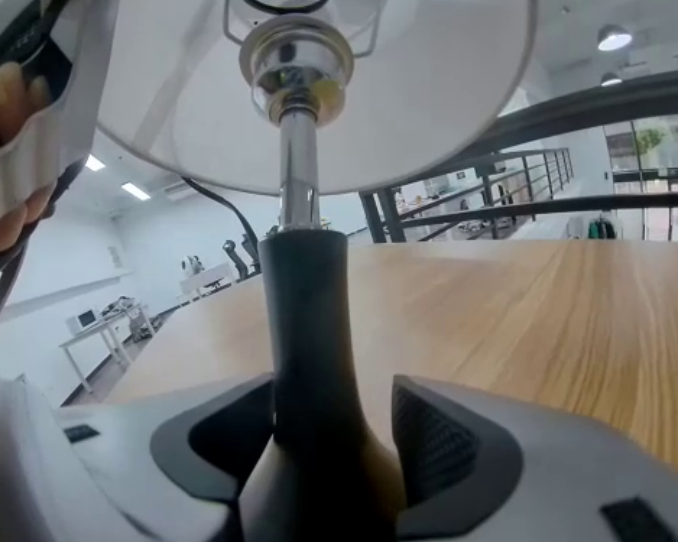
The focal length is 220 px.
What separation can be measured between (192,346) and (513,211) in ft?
2.867

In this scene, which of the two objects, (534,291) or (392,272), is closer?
(534,291)

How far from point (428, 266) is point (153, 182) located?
5.955m

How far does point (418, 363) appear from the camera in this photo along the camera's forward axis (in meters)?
0.191

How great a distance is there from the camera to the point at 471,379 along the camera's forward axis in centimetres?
15.0

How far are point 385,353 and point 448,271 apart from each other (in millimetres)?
215

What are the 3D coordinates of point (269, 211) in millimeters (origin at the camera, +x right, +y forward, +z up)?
(-1525, 4561, 1297)

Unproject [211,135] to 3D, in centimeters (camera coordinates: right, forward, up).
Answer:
(-8.8, 12.2, 9.3)

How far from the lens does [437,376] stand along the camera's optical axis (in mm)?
168

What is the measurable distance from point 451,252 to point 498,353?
324mm

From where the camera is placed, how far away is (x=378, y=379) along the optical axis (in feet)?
0.630

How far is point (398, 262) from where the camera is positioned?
1.666 ft

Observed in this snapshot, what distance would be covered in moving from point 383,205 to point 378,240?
0.205m

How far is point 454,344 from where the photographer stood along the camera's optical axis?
19.5 centimetres

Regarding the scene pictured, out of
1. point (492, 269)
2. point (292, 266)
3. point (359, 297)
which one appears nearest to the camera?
point (292, 266)

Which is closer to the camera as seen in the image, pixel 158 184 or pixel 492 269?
pixel 492 269

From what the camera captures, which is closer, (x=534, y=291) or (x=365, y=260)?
(x=534, y=291)

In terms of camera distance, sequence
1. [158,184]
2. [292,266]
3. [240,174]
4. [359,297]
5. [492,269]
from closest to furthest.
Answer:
[292,266], [240,174], [492,269], [359,297], [158,184]

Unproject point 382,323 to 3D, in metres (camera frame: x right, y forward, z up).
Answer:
(0.058, 0.284, -0.070)

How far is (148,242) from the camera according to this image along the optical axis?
419.4cm

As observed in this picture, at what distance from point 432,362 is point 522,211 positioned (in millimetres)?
560

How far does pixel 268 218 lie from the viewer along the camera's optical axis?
4.553 m

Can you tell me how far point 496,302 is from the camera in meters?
0.226
